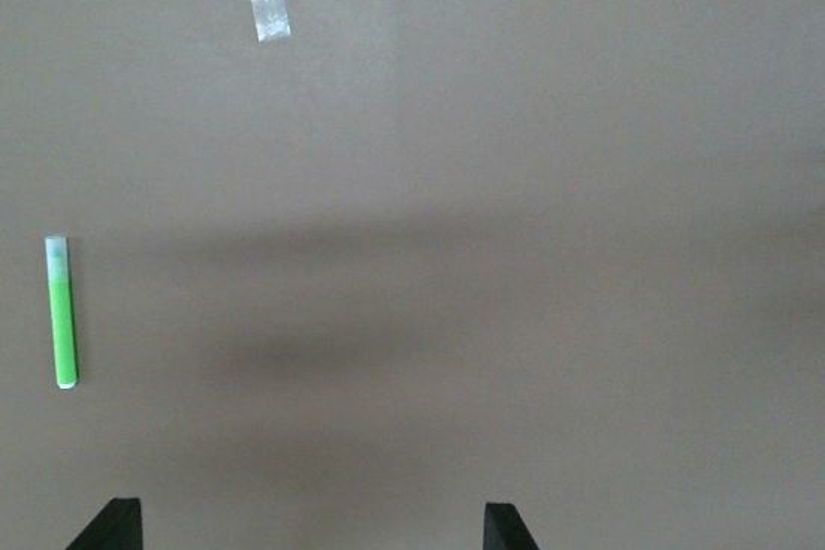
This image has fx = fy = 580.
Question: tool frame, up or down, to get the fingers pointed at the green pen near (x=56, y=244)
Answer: Up.

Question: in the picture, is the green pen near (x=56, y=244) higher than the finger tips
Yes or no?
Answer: Yes.

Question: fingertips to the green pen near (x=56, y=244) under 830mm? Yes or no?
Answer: Yes.

